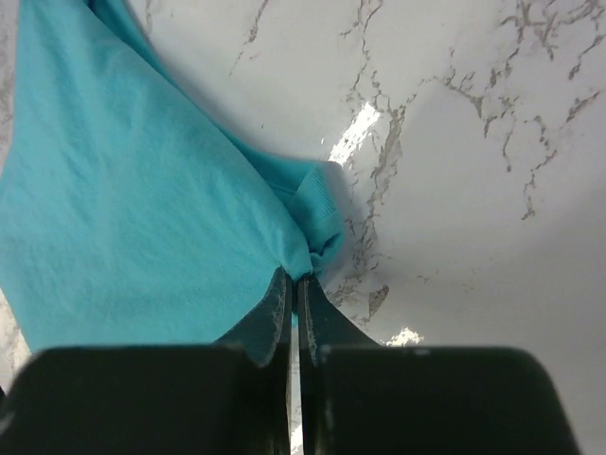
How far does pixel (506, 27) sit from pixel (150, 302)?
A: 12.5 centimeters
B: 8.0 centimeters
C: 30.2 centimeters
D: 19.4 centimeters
D
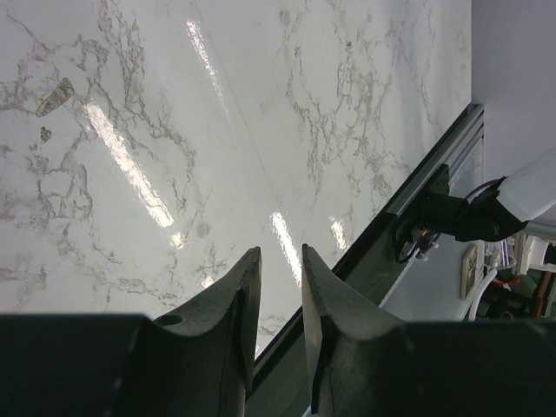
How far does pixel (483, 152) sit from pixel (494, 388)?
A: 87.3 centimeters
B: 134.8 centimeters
A
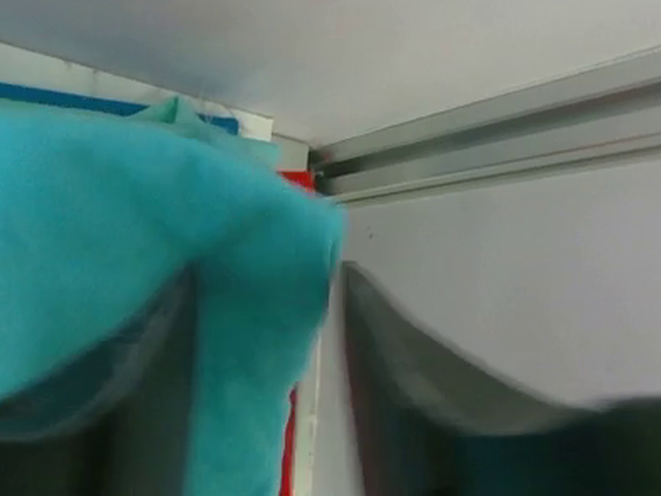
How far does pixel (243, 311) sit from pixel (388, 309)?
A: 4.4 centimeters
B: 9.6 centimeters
A
